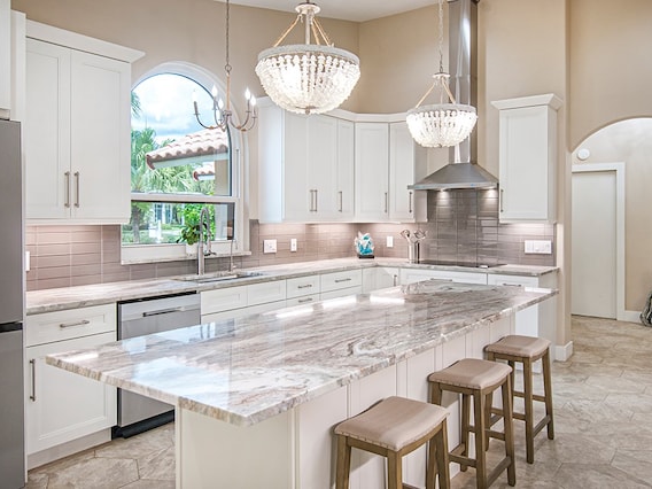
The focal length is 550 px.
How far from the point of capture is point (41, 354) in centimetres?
302

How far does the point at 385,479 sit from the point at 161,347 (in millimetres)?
1087

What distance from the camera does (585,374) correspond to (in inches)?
188

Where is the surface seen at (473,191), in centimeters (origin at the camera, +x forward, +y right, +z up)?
(563, 151, 55)

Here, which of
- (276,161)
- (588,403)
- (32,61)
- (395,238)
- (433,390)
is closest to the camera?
(433,390)

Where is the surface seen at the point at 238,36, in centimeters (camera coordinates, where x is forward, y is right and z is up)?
(494, -78, 185)

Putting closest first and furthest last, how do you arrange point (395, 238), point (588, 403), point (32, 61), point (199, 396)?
point (199, 396) < point (32, 61) < point (588, 403) < point (395, 238)

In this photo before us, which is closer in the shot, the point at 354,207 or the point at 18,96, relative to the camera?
the point at 18,96

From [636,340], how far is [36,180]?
19.7 ft

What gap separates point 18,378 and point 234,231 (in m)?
2.40

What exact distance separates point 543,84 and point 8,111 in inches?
174

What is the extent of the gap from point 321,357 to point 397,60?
4.90 meters

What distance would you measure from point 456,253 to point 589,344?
5.83 ft

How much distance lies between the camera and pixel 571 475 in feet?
9.63

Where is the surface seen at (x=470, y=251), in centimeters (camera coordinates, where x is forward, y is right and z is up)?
(566, 149, -8)

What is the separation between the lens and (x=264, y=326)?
7.89ft

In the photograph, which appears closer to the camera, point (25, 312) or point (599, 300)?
point (25, 312)

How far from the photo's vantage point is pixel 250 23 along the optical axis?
16.6 ft

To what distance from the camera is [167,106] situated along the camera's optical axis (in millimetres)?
4465

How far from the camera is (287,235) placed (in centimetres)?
546

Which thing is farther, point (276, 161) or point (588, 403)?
point (276, 161)

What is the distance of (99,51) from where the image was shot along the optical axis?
3504mm

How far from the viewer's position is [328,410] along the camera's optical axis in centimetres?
202
